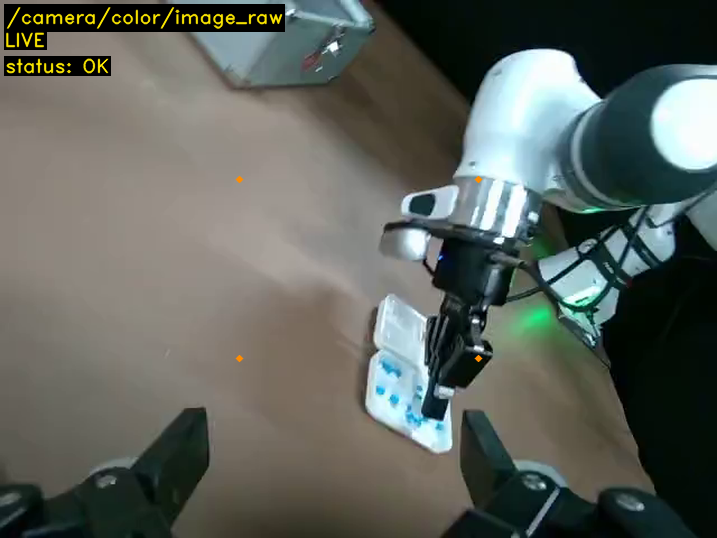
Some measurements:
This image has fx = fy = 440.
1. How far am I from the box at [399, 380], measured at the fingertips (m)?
Roughly 0.30 metres
